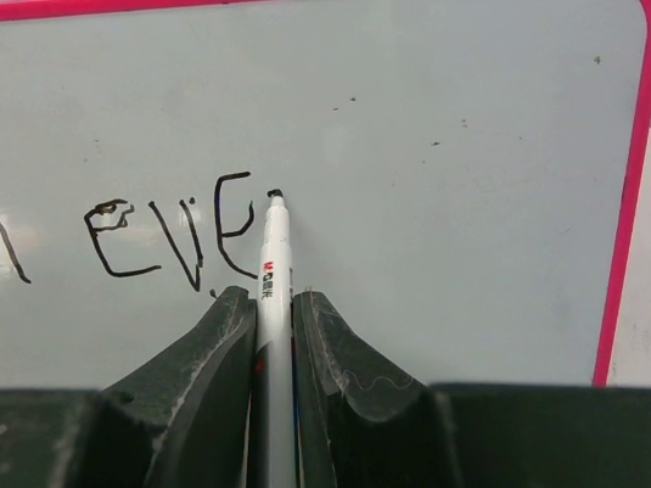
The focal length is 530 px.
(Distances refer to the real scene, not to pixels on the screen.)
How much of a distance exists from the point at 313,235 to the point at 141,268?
0.220ft

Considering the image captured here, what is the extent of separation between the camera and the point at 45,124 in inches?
6.89

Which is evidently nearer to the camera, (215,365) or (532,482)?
(532,482)

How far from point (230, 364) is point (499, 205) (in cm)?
13.8

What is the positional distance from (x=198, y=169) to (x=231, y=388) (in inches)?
4.50

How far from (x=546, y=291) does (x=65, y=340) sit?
7.59 inches

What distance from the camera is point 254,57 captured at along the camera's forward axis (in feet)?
0.562

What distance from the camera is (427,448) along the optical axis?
0.033 metres

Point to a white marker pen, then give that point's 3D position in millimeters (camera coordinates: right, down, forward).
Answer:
(273, 248), at (-16, 1, 159)

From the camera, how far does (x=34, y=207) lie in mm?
186

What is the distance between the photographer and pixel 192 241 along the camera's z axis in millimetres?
195

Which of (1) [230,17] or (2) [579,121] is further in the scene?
(2) [579,121]

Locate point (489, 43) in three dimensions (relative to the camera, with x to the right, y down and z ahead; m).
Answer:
(0.053, -0.065, 0.175)

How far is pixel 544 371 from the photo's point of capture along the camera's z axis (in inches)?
8.86

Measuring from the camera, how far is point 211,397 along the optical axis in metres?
0.074

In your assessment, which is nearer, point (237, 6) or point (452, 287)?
point (237, 6)

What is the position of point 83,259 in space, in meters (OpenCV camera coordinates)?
(-0.093, 0.006, 0.195)

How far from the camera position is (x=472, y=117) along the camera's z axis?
0.184 metres
